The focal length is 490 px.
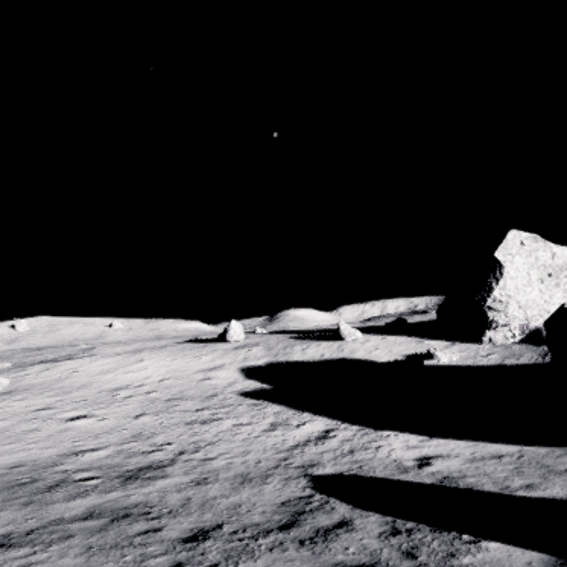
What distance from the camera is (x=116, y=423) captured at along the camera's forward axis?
810 inches

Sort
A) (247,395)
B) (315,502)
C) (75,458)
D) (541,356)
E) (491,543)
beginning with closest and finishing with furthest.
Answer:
(491,543)
(315,502)
(75,458)
(247,395)
(541,356)

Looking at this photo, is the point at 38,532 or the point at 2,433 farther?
the point at 2,433

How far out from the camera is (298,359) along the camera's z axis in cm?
3422

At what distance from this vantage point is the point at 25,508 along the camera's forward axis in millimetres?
10650

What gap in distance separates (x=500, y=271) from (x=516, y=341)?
4806mm

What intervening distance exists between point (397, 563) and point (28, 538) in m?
7.25

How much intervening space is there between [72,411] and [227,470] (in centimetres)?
1211

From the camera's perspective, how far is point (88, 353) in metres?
39.2

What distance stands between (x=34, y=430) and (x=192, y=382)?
36.7 feet

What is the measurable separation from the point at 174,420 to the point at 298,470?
28.7ft

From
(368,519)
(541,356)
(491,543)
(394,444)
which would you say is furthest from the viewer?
(541,356)

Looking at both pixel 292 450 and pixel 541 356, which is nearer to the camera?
pixel 292 450

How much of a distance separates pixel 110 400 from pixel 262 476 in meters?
14.2

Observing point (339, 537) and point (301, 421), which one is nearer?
point (339, 537)

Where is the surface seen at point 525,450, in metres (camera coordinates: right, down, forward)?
(7.93, 5.79, 17.01)

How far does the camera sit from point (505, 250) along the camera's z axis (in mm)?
35824

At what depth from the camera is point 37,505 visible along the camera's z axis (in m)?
10.9

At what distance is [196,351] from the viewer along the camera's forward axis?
120 ft

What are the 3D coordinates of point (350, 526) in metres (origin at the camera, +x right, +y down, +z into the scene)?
(1.38, 5.18, 9.90)

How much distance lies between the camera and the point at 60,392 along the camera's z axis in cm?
2649

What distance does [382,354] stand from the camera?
34727mm

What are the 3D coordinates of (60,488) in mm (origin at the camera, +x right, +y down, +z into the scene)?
(-6281, 5819, 12226)
